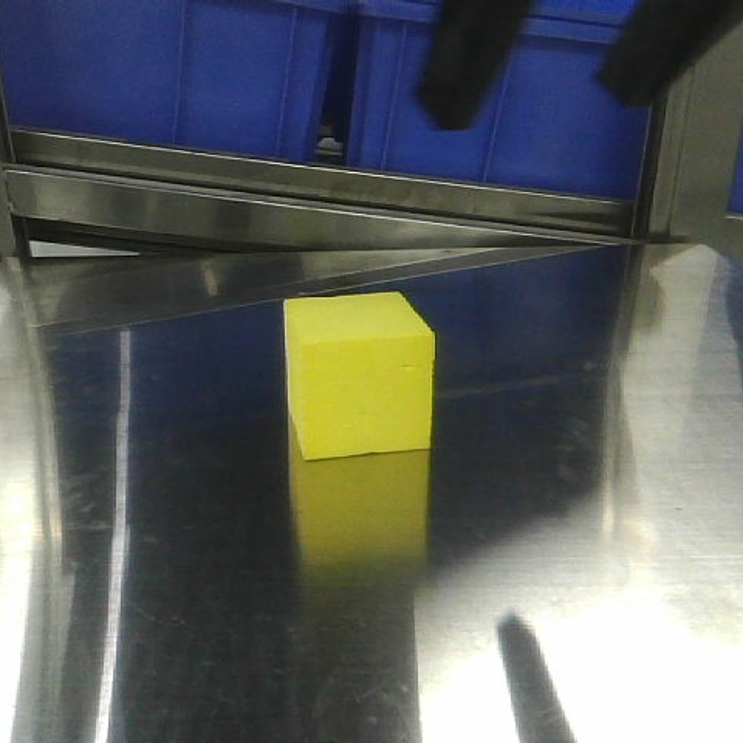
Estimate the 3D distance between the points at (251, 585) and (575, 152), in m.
0.607
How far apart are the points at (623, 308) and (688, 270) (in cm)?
7.4
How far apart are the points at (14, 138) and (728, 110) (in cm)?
62.1
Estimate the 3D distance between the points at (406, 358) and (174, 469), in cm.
11.9
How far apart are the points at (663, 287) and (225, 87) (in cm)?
45.2
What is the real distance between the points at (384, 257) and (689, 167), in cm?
27.2
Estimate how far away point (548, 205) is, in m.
0.722
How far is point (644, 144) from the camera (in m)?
0.694
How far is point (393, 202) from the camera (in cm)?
71.6
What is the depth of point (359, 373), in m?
0.340
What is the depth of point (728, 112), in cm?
64.5
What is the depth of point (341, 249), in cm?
69.4
